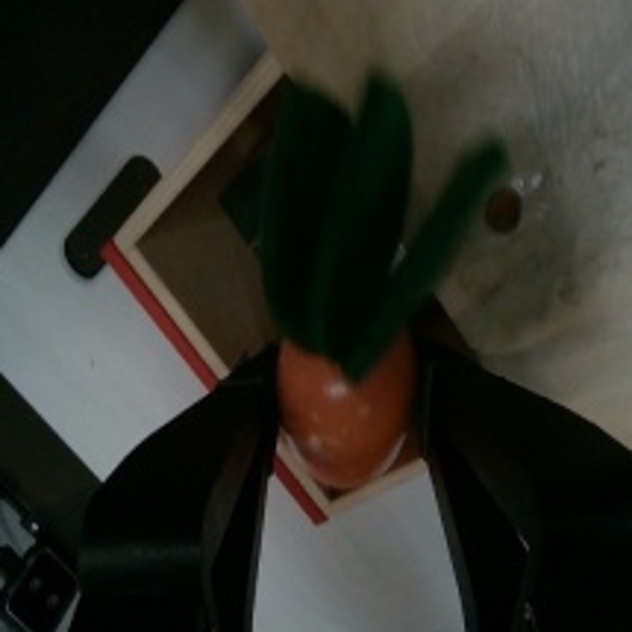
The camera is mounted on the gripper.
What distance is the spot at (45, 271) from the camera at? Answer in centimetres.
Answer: The distance from the camera to the spot at (45, 271) is 27.2 cm.
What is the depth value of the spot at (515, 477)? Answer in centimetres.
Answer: From the lens, the spot at (515, 477) is about 7.8 cm away.
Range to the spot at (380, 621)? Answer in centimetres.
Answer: In this image, the depth of the spot at (380, 621) is roughly 34.3 cm.
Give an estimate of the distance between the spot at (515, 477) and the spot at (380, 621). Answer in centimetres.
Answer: The spot at (515, 477) and the spot at (380, 621) sit about 30.5 cm from each other.
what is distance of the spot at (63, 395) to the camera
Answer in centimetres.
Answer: From the viewpoint of this photo, the spot at (63, 395) is 30.8 cm away.
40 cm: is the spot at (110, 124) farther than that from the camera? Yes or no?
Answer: No
